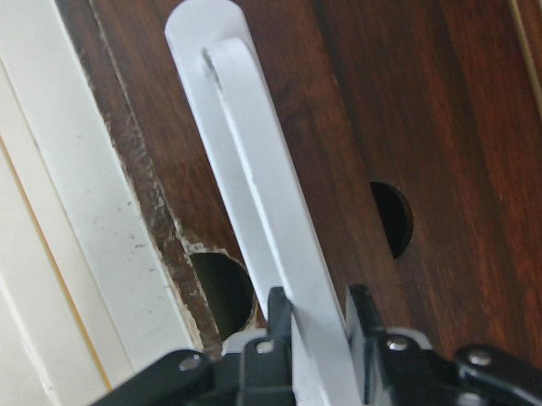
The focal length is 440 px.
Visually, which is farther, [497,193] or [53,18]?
[497,193]

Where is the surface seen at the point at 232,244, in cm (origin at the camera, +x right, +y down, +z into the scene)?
(-1.7, 1.8, 19.3)

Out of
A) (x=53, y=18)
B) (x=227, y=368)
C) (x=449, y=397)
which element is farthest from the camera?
(x=53, y=18)

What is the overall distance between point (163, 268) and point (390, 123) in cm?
12.2

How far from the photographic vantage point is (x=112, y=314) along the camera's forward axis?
19.2 centimetres

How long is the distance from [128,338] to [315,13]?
6.50 inches

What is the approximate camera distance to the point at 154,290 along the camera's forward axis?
19.4 centimetres

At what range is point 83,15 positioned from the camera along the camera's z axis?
180mm

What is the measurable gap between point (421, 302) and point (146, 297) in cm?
12.7

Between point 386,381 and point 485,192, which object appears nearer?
point 386,381

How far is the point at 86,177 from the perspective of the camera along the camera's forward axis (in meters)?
0.186

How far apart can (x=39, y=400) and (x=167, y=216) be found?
0.097 m

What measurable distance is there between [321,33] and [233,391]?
0.504ft

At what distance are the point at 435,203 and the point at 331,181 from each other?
52mm

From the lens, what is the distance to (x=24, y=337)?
0.188 m

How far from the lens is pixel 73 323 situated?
190 millimetres

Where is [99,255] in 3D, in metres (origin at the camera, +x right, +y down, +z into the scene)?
(-0.073, 0.022, 0.189)

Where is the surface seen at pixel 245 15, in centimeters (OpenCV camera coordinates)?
(-1.1, -8.2, 18.8)

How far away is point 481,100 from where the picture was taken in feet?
0.663

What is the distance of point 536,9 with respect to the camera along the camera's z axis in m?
0.201

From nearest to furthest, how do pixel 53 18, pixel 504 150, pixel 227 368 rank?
pixel 227 368
pixel 53 18
pixel 504 150

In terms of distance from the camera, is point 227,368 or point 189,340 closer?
point 227,368

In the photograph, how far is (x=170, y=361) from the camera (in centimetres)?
10.5
